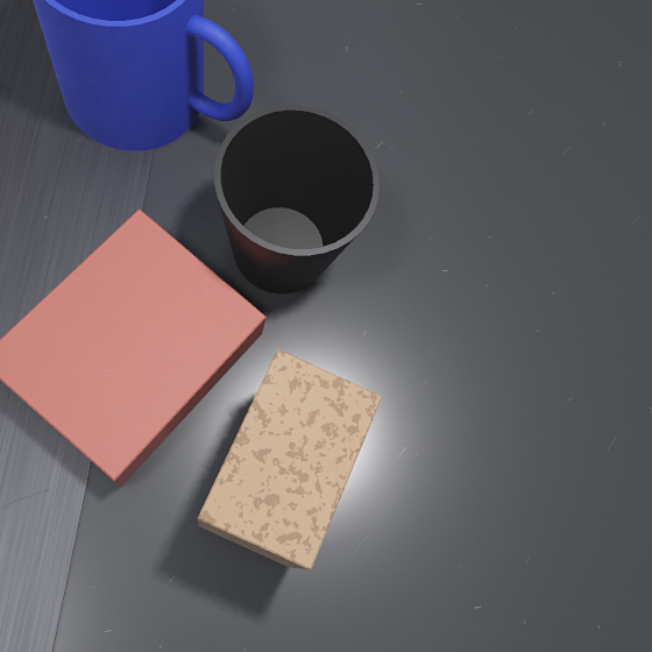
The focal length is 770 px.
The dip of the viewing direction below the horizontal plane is 71°.
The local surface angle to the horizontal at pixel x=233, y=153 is 82°.
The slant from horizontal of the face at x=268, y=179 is 82°.
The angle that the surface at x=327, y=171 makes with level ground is 82°.
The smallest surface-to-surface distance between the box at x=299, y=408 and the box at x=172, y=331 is 2.1 centimetres.
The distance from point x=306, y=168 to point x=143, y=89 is 9.4 centimetres.
